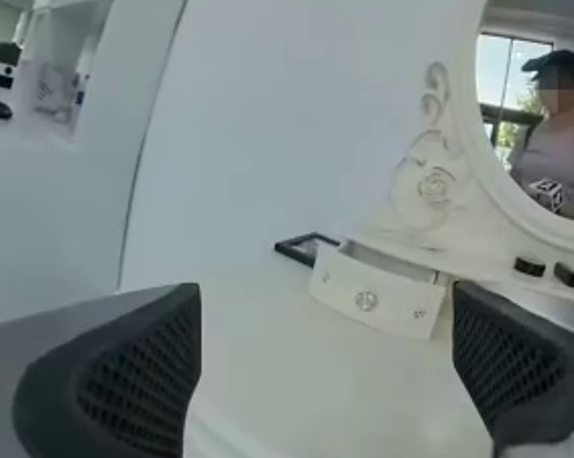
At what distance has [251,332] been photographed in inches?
13.67

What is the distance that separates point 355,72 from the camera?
0.60 meters

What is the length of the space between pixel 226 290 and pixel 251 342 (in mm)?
107

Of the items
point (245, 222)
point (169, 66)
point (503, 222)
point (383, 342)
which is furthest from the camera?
point (169, 66)

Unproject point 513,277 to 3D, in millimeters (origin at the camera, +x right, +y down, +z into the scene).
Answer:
(318, 88, 384)

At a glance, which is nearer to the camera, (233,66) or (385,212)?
(385,212)

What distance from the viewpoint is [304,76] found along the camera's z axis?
2.204 feet

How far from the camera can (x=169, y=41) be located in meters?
0.94

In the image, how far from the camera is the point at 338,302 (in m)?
0.41

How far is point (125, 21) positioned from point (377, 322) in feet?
3.47

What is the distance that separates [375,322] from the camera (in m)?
0.39

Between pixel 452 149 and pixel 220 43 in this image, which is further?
pixel 220 43

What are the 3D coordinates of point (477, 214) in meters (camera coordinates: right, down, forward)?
(0.325, -0.010, 0.475)

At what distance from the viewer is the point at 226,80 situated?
2.656 ft

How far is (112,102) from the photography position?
88.3 centimetres

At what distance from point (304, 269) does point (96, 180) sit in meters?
0.81

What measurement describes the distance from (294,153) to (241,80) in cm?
28.2

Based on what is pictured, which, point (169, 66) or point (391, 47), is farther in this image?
point (169, 66)

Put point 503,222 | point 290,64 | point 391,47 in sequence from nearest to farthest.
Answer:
point 503,222
point 391,47
point 290,64

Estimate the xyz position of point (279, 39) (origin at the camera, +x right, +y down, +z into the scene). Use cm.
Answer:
(-3.0, -49.0, 70.0)

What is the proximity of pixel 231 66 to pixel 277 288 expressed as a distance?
66.3 cm

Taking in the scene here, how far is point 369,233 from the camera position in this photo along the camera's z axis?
48.2 centimetres

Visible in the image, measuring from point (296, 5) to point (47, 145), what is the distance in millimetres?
855
